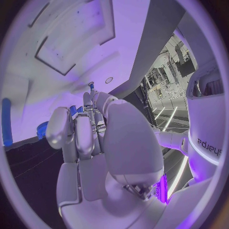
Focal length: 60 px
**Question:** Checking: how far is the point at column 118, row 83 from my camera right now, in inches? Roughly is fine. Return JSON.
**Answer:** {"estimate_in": 9}

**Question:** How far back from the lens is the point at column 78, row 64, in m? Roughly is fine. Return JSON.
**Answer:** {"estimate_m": 0.07}

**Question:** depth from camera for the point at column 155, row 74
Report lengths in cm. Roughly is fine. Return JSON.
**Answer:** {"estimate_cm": 256}

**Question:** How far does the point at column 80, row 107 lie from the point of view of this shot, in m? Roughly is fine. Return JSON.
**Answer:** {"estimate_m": 0.20}

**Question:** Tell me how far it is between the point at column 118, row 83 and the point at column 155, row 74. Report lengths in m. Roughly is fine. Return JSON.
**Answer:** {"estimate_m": 3.51}

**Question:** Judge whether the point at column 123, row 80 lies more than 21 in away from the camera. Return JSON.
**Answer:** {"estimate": false}

